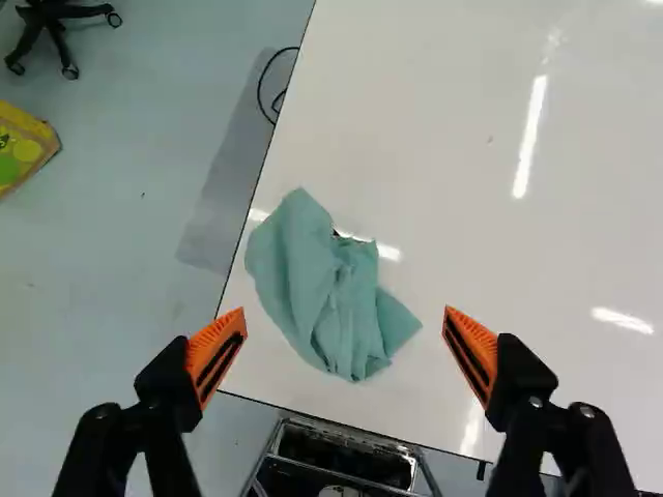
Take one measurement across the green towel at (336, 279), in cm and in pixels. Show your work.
True span ~ 13.8 cm
Edges: (277, 324), (376, 251)
Apparent span = sqrt((376 - 277)**2 + (324 - 251)**2) = 123 px
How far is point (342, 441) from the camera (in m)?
0.91
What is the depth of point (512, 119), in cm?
34.4
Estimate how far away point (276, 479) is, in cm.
62.7
